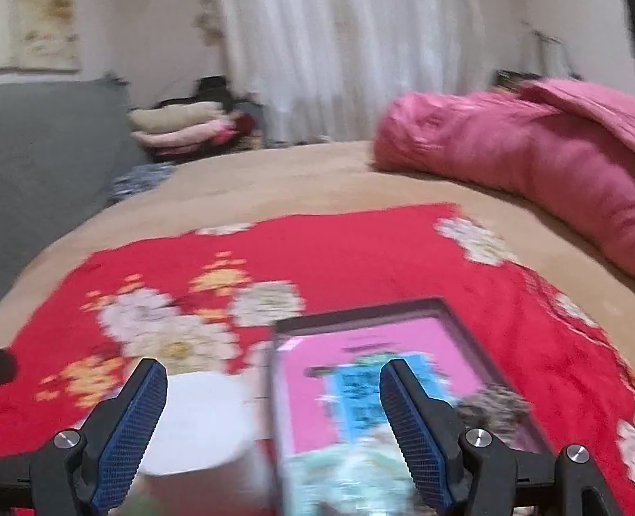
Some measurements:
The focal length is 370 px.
| camera-nearest of the point at (38, 224) and the point at (405, 425) | the point at (405, 425) |
| estimated depth of the point at (561, 369) | 34.7 cm |
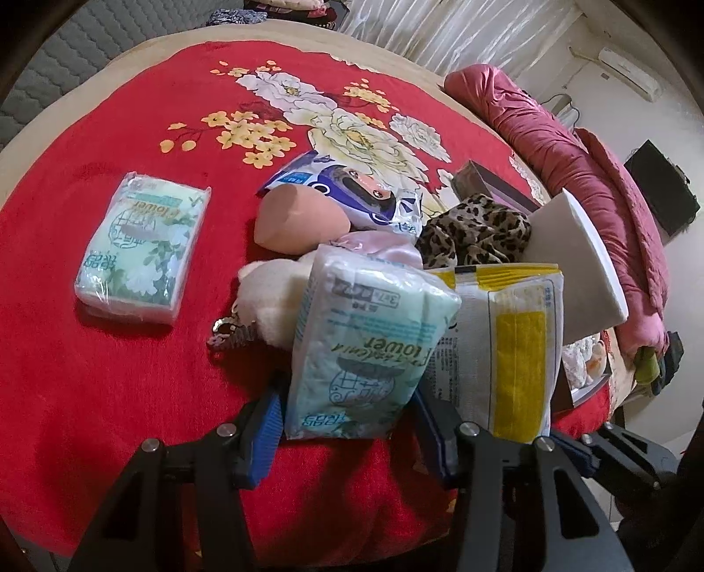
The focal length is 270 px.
| estimated depth of the point at (468, 214) | 13.6 cm |
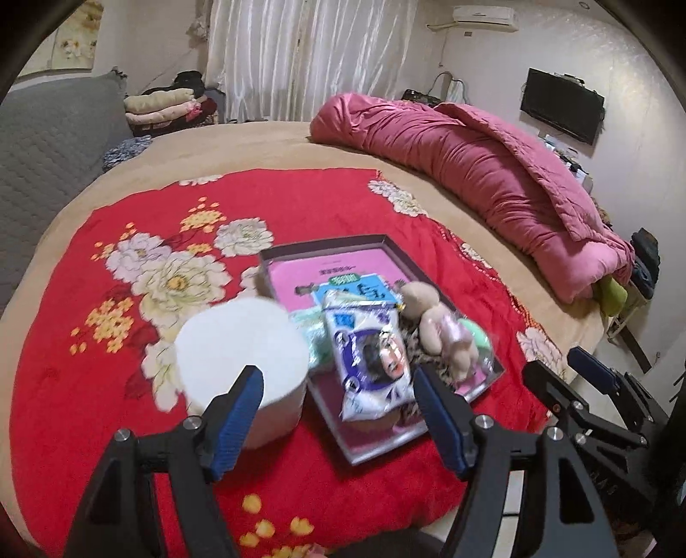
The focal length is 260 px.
| estimated depth of the point at (159, 143) | 97.9 cm |
